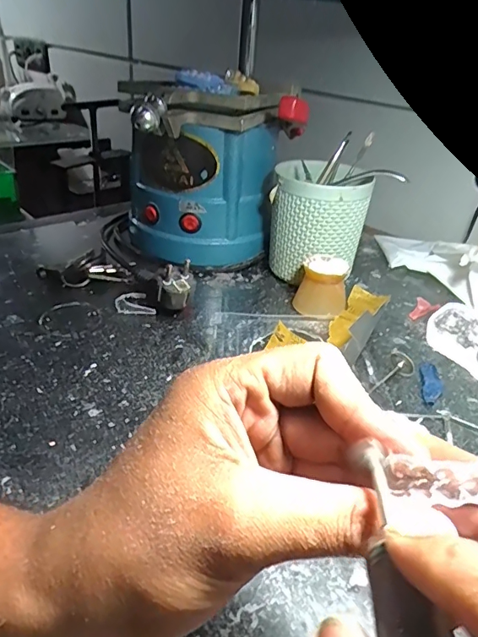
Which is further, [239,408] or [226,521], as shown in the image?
[239,408]

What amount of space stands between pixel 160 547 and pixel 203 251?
15.18 inches

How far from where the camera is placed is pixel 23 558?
0.501 ft

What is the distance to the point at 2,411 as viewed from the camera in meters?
0.315

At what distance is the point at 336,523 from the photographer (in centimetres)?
13.8

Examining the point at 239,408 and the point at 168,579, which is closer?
the point at 168,579

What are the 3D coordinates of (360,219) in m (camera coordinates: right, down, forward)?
(0.118, -0.096, 0.462)

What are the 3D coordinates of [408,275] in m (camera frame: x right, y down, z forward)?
(0.193, -0.049, 0.542)

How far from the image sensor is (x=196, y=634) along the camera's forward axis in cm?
20.7

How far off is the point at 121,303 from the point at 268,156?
8.72 inches

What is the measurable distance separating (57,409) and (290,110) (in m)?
0.325

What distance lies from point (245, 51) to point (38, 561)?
557 mm

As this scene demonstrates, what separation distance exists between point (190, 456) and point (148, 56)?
3.511ft

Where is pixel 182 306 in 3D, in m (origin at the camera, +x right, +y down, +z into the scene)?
(-0.049, -0.011, 0.417)

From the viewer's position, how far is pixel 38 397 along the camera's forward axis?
12.90 inches

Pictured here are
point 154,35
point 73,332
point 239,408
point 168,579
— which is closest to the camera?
point 168,579

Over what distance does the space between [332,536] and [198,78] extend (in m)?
0.454

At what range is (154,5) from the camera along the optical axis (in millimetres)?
949

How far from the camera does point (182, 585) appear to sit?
13.3cm

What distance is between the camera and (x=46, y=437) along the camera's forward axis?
0.299m

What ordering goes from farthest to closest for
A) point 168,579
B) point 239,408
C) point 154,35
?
point 154,35 > point 239,408 > point 168,579

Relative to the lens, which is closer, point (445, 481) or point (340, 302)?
point (445, 481)

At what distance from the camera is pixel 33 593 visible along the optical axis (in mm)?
146
